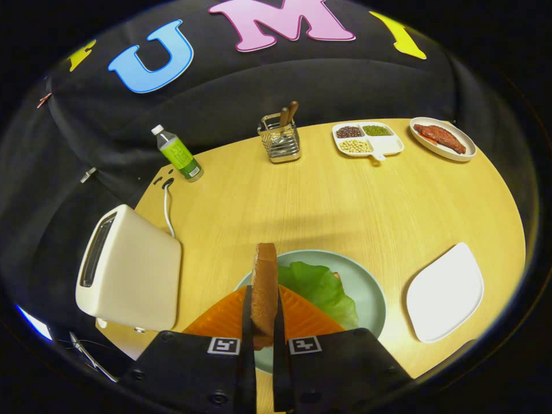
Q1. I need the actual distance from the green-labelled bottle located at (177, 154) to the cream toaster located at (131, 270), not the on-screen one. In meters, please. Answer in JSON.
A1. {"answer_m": 0.383}

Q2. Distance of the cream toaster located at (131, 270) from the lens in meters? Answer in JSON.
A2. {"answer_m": 0.195}

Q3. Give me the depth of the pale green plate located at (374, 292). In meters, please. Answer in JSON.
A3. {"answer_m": 0.186}

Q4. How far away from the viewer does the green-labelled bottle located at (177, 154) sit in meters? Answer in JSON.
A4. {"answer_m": 0.455}

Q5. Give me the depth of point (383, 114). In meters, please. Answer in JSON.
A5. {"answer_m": 0.507}

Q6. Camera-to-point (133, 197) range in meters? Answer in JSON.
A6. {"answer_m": 0.823}

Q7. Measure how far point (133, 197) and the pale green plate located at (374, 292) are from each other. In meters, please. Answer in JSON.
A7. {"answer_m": 1.119}

